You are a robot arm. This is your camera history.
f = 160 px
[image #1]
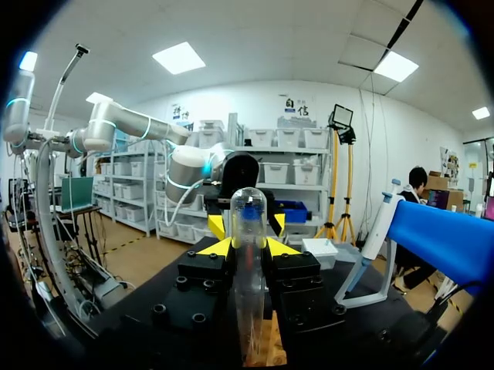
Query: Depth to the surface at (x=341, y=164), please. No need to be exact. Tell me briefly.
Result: 7 feet, roughly.
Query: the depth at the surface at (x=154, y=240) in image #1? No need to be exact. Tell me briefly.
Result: Roughly 7 feet from the viewpoint.
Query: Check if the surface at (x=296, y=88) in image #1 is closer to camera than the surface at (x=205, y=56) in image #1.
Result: no
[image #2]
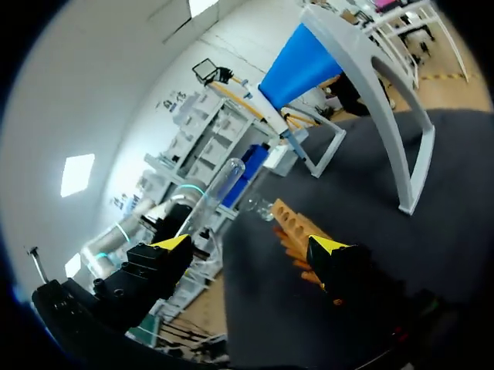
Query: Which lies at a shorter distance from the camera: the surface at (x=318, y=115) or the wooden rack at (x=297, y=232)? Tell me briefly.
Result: The wooden rack at (x=297, y=232) sits closer.
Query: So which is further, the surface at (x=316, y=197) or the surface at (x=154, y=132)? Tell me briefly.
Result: The surface at (x=154, y=132) is further away.
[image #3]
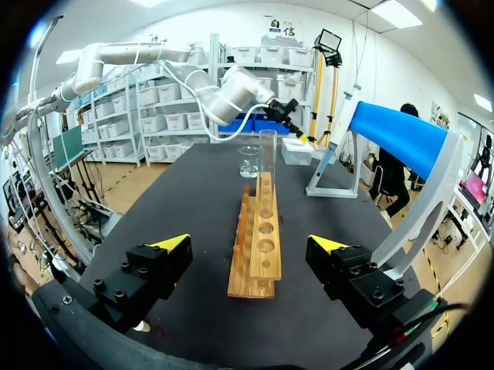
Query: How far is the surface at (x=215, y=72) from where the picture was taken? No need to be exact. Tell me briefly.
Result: Maybe 5 feet.
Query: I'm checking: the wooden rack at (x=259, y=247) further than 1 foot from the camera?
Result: no
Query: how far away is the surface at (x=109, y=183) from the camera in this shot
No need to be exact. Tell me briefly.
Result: Looks like 6 feet.
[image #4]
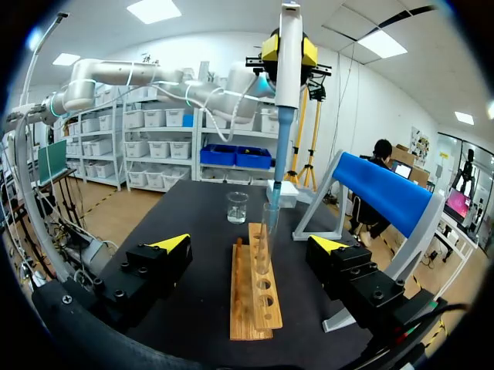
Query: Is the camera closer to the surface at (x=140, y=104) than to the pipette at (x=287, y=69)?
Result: no
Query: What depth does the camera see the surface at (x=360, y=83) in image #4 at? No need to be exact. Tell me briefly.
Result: 7 feet or so.
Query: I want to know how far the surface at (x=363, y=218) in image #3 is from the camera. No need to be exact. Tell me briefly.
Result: About 1 foot.
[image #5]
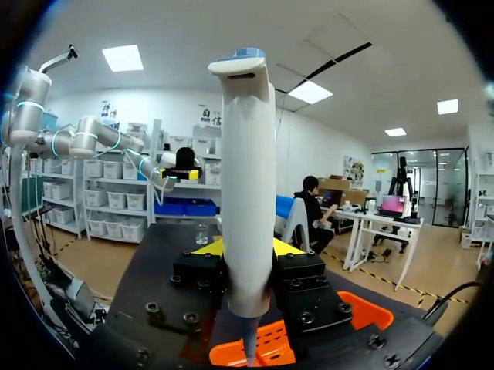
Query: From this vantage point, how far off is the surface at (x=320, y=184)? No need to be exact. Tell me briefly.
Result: The camera is 11 feet from the surface at (x=320, y=184).
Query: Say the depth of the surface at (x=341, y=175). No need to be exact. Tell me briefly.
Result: Roughly 13 feet.
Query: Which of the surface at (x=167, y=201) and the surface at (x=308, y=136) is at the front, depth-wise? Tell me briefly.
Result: The surface at (x=167, y=201) is closer to the camera.
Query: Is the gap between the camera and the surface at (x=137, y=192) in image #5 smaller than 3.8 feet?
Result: no
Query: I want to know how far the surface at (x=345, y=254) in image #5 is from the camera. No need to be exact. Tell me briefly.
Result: Roughly 7 feet from the viewpoint.
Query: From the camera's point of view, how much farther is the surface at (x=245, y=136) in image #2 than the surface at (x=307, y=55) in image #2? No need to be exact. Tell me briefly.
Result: Approximately 7 feet.
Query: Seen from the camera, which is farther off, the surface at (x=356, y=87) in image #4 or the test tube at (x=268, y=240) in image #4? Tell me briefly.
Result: The farther one is the surface at (x=356, y=87) in image #4.
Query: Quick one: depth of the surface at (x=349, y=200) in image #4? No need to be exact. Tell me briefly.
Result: 7 feet or so.
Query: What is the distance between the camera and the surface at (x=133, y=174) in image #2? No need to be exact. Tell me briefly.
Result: 7 feet from the camera.
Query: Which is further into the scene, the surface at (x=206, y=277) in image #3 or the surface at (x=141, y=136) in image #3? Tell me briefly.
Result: My answer is the surface at (x=141, y=136) in image #3.
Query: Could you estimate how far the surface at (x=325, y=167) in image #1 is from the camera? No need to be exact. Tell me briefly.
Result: Looks like 6 feet.
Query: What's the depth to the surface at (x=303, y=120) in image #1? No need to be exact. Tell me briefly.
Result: I'd estimate 7 feet.
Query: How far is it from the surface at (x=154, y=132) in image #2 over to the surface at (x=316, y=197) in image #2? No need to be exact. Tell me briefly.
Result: Approximately 8 feet.
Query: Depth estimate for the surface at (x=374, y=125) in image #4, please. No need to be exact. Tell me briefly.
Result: Looks like 7 feet.
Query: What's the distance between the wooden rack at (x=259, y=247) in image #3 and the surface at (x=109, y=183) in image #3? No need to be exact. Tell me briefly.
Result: Roughly 9 feet.
